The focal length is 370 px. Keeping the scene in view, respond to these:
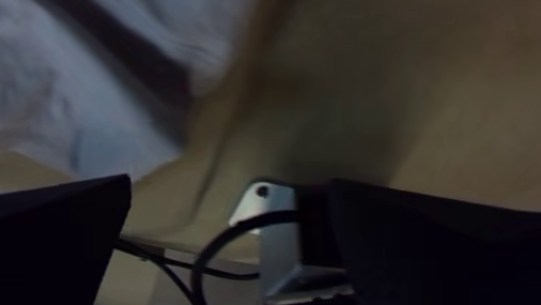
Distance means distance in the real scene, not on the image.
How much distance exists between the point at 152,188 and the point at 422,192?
181 millimetres

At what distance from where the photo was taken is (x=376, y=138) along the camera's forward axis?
0.20 m

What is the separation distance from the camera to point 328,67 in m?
0.17

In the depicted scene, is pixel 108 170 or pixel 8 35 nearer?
pixel 8 35

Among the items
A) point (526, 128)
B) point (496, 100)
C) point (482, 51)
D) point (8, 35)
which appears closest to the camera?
point (8, 35)

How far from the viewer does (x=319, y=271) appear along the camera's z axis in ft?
0.64

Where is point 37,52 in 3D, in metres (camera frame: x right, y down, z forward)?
(-0.110, -0.044, 0.144)

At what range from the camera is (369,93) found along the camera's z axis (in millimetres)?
177

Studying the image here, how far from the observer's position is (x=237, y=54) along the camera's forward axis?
0.16 m

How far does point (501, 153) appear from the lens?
22.2 cm

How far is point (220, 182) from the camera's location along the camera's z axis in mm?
220

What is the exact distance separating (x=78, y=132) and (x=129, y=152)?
4.7 cm

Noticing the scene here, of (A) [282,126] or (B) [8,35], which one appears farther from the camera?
(A) [282,126]

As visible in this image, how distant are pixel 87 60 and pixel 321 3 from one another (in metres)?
0.10

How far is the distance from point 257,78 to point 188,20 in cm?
4.5

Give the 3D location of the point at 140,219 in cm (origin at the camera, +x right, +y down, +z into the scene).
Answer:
(-9.1, 5.0, 24.9)

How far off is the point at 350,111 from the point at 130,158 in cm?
11.0

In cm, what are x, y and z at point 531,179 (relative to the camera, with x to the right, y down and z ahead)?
(21.9, 3.2, 25.1)

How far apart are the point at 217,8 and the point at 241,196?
0.13 m

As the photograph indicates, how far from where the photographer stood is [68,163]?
203 millimetres

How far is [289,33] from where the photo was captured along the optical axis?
151 millimetres

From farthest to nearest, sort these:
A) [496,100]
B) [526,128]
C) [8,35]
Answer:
1. [526,128]
2. [496,100]
3. [8,35]

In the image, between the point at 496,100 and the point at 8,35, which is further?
the point at 496,100
